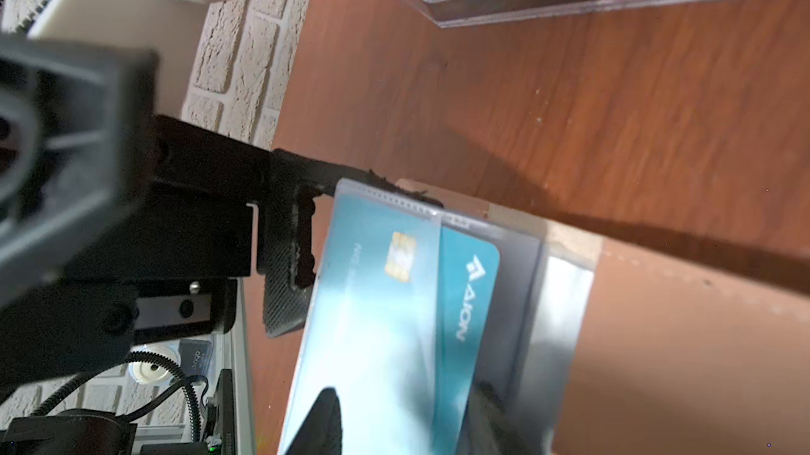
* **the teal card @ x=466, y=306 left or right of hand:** Right.
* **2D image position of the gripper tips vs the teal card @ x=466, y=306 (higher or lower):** Lower.
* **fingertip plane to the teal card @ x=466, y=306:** 0.01 metres.
